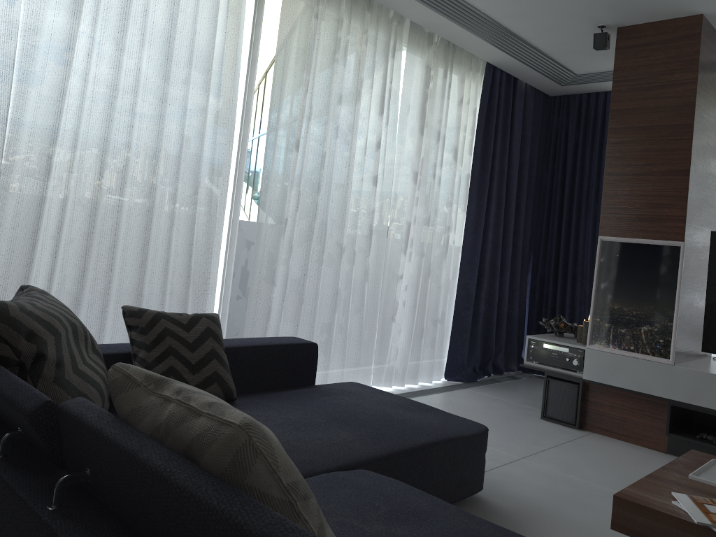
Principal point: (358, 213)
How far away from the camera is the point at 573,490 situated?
2.77 meters

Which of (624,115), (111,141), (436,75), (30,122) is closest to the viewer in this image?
(30,122)

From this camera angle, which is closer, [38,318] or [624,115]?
[38,318]

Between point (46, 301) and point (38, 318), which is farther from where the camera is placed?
point (46, 301)

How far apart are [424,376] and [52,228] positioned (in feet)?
9.51

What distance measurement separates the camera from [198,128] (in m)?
3.17

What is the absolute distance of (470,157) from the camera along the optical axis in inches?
193

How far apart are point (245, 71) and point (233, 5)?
36 cm

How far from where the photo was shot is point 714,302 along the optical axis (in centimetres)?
355

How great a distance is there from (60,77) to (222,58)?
2.80 feet

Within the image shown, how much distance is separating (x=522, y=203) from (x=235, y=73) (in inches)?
121

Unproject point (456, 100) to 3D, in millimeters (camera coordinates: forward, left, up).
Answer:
(4729, -758, 866)

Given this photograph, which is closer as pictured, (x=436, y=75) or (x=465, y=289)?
(x=436, y=75)

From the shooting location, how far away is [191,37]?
10.3 feet

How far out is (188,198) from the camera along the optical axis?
10.4ft

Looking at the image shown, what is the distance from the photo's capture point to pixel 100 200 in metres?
2.81

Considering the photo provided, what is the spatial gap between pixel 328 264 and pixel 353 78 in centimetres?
119

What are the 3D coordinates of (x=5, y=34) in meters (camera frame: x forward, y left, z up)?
(2.52, 1.44, 0.73)

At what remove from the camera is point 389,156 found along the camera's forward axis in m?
4.21

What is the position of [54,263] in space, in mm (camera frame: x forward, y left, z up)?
(2690, 1323, -220)

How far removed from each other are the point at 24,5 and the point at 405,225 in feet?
8.64

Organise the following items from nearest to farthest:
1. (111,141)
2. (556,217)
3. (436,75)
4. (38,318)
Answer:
(38,318) → (111,141) → (436,75) → (556,217)

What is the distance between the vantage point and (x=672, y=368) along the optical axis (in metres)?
3.47
